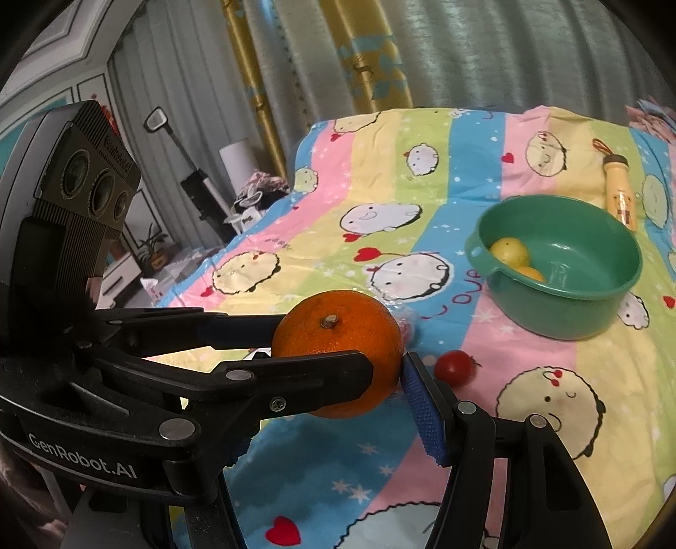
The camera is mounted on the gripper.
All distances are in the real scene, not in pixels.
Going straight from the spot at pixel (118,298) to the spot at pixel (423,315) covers 89 in.
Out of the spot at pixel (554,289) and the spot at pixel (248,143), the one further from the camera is the spot at pixel (248,143).
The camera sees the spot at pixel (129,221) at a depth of 69 in.
